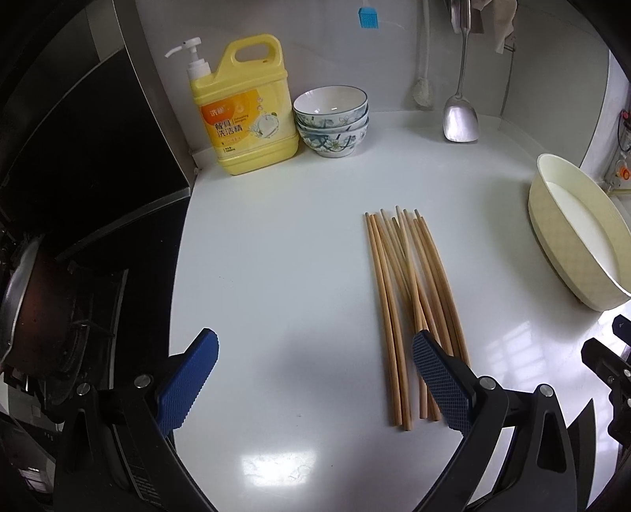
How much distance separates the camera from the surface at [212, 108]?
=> 0.267 meters
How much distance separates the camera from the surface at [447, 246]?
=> 0.257 meters
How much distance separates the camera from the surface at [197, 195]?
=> 0.371 meters
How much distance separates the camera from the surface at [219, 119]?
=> 0.285 meters
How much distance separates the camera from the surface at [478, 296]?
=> 0.217 meters
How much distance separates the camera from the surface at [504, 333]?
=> 0.188 meters
